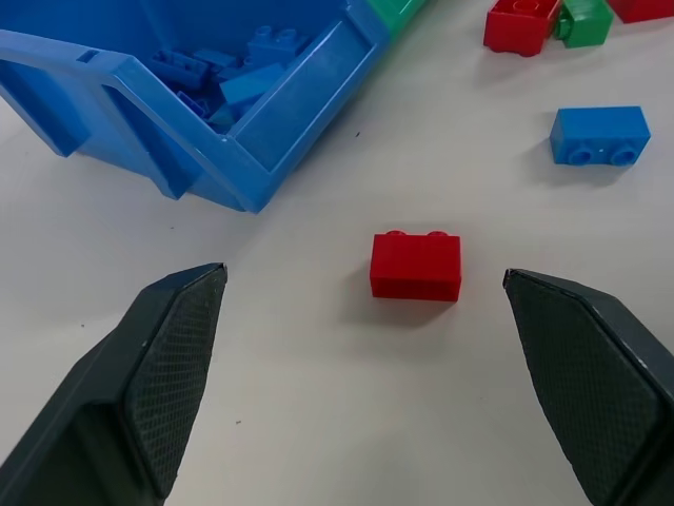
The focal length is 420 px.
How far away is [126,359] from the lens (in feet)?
0.20

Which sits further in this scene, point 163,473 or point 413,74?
point 413,74

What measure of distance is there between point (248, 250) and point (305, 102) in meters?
0.07

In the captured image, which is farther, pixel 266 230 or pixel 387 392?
pixel 266 230

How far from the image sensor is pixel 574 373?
0.244 feet

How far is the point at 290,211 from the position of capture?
195 millimetres

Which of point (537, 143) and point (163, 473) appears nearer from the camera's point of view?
point (163, 473)

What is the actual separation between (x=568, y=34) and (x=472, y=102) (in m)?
0.07

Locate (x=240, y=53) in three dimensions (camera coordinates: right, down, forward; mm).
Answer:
(-58, -122, 251)

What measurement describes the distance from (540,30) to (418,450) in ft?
0.71

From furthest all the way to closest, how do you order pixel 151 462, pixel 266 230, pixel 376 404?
pixel 266 230, pixel 376 404, pixel 151 462

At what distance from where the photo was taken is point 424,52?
0.825 feet

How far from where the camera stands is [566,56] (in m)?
0.23

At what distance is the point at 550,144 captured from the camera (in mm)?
192

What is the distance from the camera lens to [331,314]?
0.524 feet

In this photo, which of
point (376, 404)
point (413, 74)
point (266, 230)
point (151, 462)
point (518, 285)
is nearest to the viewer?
point (151, 462)

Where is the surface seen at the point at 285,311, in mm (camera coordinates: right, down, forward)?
(-20, 23, 164)

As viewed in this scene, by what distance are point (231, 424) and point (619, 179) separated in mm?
182

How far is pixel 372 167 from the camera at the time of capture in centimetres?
20.2

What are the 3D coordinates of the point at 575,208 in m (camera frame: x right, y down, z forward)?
(0.098, -0.019, 0.169)

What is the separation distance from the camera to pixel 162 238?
202 millimetres
